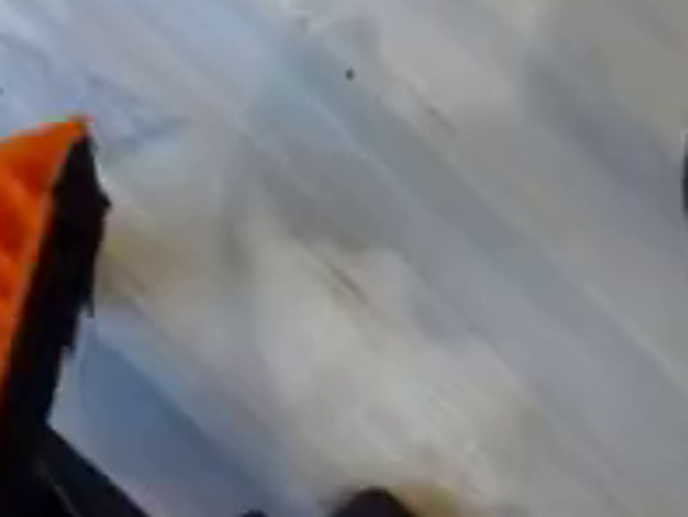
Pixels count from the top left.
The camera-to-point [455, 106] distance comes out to 40 centimeters.
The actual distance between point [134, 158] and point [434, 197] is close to 10 centimeters.
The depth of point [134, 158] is 42 centimeters.
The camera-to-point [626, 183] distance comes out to 40 centimeters.
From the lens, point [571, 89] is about 40 centimeters away.
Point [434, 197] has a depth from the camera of 41 centimeters.
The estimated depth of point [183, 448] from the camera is 45 centimeters.
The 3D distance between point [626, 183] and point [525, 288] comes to 5 centimeters.
